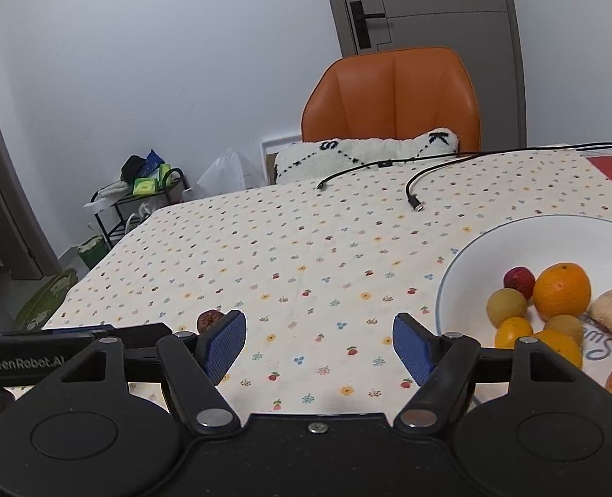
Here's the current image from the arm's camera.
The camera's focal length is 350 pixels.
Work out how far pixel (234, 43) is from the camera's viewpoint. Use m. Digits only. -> 1.47
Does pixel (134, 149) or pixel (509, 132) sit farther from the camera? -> pixel (134, 149)
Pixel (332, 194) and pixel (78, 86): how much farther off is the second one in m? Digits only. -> 1.20
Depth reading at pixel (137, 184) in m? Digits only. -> 1.72
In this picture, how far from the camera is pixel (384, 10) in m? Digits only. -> 1.28
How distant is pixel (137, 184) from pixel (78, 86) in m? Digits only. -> 0.83
